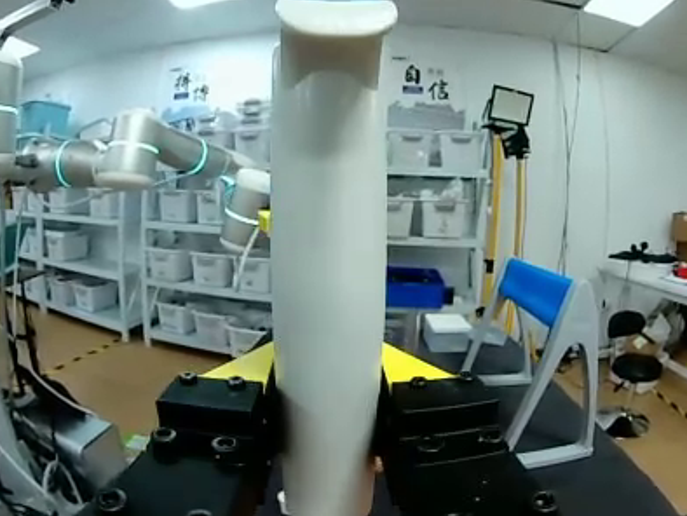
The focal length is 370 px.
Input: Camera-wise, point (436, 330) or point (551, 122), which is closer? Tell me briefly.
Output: Comparing point (436, 330) with point (551, 122), the nearer to the camera is point (436, 330).
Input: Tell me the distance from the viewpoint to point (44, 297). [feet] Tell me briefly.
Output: In camera coordinates, point (44, 297) has a depth of 8.7 ft.
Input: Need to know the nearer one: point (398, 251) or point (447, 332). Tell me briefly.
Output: Point (398, 251) and point (447, 332) differ in depth, and the closer of them is point (447, 332).
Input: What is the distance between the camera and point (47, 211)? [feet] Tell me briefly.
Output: Point (47, 211) sits 8.5 ft from the camera.
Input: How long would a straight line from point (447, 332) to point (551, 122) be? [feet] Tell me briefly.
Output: From point (447, 332) to point (551, 122) it is 8.1 ft.
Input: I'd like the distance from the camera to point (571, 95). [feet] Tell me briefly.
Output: Along the camera's viewing axis, point (571, 95) is 7.9 ft out.
